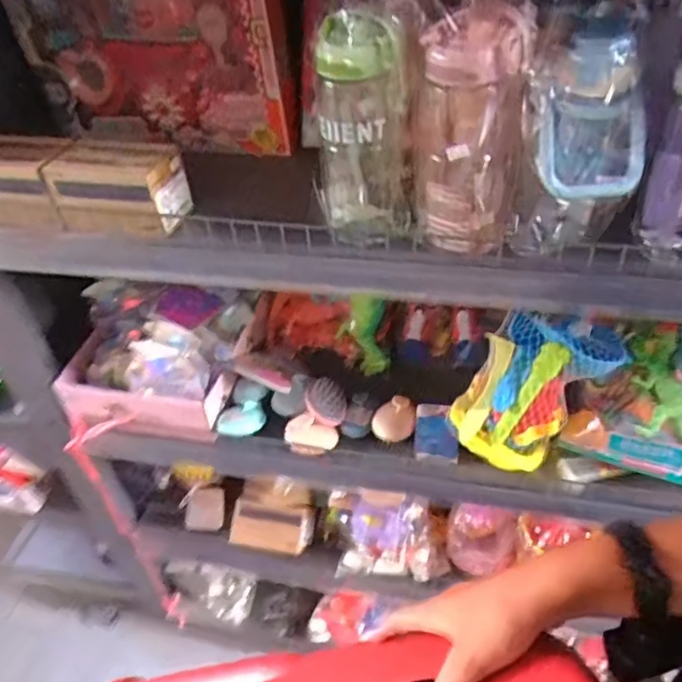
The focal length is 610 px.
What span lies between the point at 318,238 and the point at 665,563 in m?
0.463

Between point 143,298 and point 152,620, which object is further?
point 152,620

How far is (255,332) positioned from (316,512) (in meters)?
0.385

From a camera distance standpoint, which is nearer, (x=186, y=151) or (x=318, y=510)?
(x=186, y=151)

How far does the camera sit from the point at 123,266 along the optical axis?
2.625 ft

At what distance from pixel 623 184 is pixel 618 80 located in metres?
0.096

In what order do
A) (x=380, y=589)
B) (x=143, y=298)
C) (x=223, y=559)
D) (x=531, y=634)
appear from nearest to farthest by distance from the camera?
(x=531, y=634) < (x=143, y=298) < (x=380, y=589) < (x=223, y=559)

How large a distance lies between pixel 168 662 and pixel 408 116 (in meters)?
1.497

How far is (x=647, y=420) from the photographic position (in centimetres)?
88.1

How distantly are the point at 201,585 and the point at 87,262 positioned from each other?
1.005m

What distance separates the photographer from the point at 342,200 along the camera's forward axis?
2.330 feet

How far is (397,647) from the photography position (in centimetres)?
51.1

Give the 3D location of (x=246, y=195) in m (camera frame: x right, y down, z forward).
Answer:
(-0.157, -0.244, 1.020)

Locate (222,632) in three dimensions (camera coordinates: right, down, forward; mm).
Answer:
(-285, 704, 1476)

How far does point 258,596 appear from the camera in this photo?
4.905 feet

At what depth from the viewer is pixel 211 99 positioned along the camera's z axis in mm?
902

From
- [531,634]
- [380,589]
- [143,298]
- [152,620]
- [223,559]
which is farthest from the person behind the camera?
[152,620]

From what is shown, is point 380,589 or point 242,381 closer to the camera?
point 242,381

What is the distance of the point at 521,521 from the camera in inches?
41.06

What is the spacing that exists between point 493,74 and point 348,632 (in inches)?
48.98

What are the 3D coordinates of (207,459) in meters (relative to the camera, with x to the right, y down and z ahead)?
(-0.238, 0.212, 1.091)

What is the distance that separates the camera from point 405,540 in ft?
3.846

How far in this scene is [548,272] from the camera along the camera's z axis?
64.8 cm
